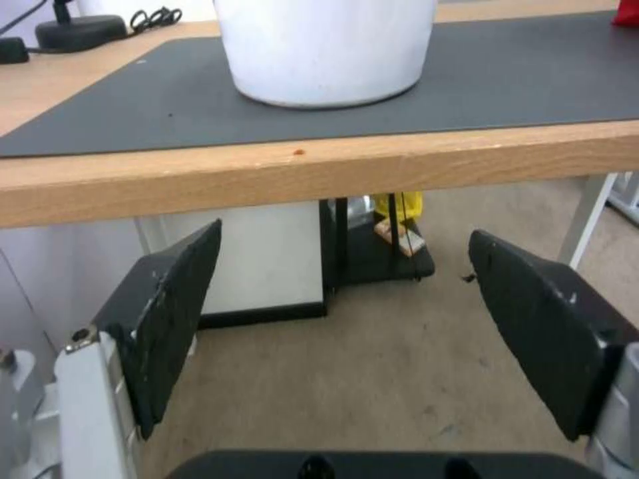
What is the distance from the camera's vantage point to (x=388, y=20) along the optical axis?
23.8cm

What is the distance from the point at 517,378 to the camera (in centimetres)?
95.8

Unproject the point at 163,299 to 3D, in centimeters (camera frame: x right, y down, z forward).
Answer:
(-4.2, 1.2, 8.9)

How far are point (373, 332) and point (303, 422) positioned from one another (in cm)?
33.1

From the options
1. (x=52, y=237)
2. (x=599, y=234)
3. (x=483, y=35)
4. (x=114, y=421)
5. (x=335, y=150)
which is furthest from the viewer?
(x=599, y=234)

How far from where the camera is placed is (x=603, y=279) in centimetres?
123.0

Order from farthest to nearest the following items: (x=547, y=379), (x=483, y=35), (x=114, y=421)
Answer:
(x=483, y=35) > (x=547, y=379) > (x=114, y=421)

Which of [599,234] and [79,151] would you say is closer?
[79,151]

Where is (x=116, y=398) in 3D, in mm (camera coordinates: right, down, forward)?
(-44, 25, 70)

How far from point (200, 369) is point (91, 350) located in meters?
1.073

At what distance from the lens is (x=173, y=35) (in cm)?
59.5

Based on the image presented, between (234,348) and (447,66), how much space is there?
0.953 m

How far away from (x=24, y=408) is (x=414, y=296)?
47.71 inches

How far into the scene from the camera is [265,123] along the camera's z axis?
0.834 ft

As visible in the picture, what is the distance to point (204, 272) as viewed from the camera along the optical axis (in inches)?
4.54

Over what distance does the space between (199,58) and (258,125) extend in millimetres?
245

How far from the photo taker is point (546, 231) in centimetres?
145.9

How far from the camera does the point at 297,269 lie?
110.0 cm

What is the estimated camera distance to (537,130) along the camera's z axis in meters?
0.226

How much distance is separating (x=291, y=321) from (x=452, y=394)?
1.772 feet

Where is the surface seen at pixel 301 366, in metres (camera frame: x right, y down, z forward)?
(-0.055, 0.294, 1.026)

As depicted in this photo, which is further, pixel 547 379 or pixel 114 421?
pixel 547 379

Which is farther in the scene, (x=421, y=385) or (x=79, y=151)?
(x=421, y=385)
